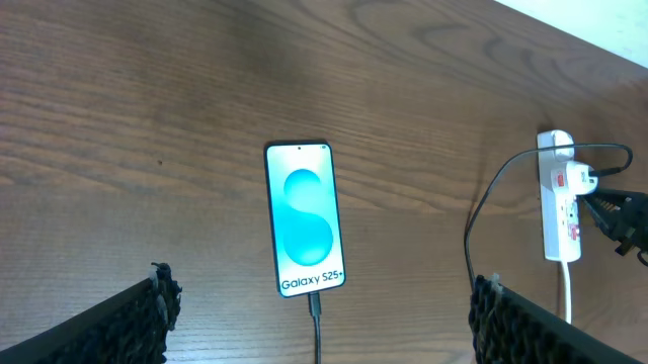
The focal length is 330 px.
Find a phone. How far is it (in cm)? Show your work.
Pixel: (300, 176)
Opposite edges: (296, 141), (312, 292)
Span in the image = √((312 − 296)² + (292 − 141)²) = 152 px
Actual span ≈ 15.9 cm
Distance from the camera = focal length × actual span / span in the image = 330 × 15.9 / 152 = 34.5 cm
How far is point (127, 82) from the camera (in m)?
0.300
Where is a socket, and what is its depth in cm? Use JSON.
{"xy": [561, 231], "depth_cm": 49.4}
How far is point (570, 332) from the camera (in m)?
0.066
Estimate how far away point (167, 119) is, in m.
0.310
